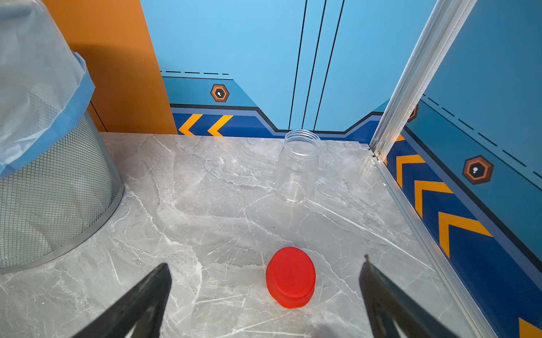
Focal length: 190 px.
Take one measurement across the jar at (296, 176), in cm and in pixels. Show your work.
Physical size ~ 14.1 cm
Opposite edges: (292, 203), (303, 129)
Apparent size = sqrt((303 - 292)**2 + (203 - 129)**2) = 75 px
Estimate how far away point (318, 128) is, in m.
0.547
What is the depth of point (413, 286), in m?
0.287
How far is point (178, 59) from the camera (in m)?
0.432
